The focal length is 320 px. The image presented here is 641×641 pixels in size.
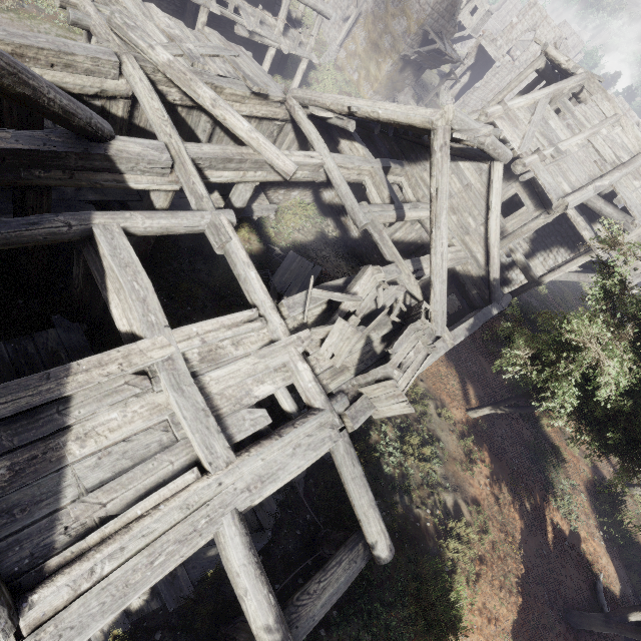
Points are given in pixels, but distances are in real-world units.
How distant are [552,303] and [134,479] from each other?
29.2 meters

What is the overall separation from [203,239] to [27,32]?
6472 millimetres

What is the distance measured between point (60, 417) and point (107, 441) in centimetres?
61

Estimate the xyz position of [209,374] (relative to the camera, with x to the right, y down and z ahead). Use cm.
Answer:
(-180, 87, 522)

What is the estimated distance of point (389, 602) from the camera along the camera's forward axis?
23.7 ft

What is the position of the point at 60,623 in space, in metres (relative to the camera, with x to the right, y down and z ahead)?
(-2.60, 3.03, 3.21)

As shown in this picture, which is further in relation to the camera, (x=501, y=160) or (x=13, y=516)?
(x=501, y=160)

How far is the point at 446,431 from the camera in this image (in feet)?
37.2

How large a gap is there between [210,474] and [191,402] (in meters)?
1.04

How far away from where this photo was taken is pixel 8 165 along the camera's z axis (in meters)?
5.01

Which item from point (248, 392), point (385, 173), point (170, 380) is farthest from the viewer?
point (385, 173)

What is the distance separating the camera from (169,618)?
5.81m

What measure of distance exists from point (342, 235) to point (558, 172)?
9328mm

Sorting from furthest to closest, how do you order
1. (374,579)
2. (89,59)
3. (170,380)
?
(374,579)
(89,59)
(170,380)

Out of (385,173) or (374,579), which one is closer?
(374,579)

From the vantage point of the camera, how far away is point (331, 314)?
7105mm

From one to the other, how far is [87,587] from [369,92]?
111ft

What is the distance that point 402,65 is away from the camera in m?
26.7

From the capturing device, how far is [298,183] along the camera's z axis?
14.8 m

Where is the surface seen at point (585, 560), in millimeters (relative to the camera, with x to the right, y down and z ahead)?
(8944, 8098, 10820)

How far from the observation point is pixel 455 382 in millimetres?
13484

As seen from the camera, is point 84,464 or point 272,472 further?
point 272,472

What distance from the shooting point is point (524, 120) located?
13211 mm
